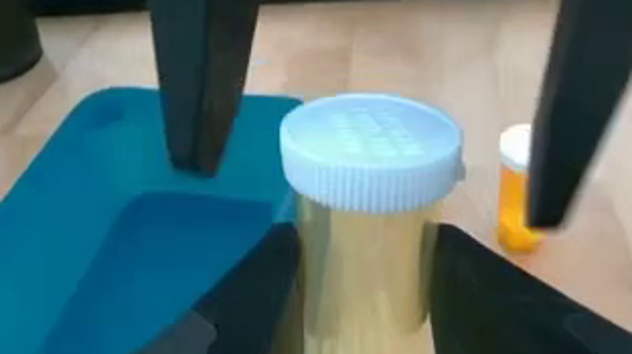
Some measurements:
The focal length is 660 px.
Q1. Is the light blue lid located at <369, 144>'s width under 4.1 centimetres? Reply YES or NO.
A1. YES

